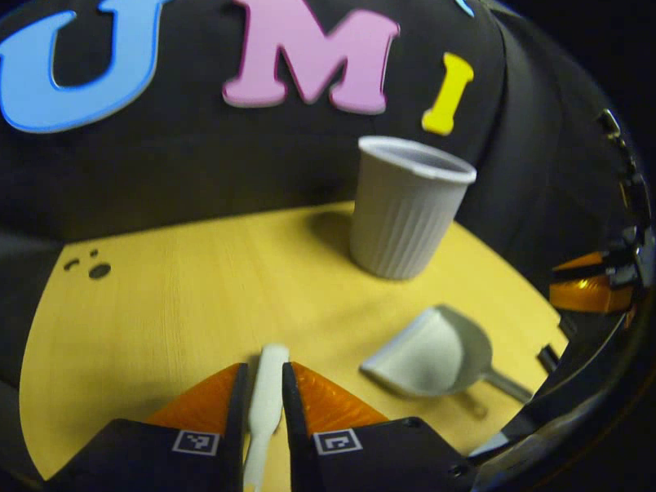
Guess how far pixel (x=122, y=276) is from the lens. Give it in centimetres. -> about 35.8 cm
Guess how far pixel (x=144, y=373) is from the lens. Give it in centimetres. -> about 24.3 cm
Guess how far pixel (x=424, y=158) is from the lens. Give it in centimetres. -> about 46.9 cm
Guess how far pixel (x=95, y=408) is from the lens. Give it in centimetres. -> about 16.7 cm
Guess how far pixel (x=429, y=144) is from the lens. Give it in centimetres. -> about 55.8 cm
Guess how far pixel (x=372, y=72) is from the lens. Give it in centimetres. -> about 34.5 cm
